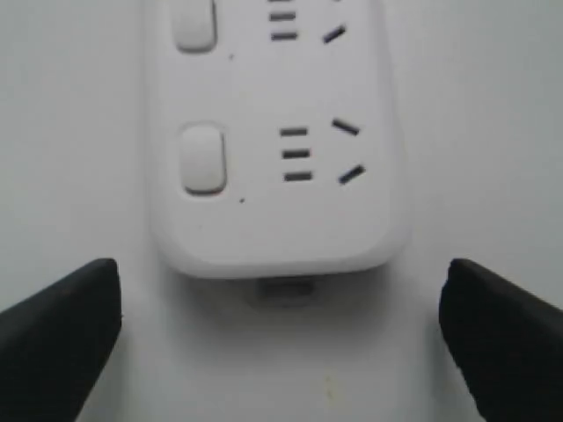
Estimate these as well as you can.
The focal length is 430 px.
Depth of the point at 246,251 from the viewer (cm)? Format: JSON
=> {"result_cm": 10.1}
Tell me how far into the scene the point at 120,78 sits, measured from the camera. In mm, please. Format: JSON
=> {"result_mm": 149}
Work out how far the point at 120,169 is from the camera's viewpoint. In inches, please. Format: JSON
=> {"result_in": 5.6}
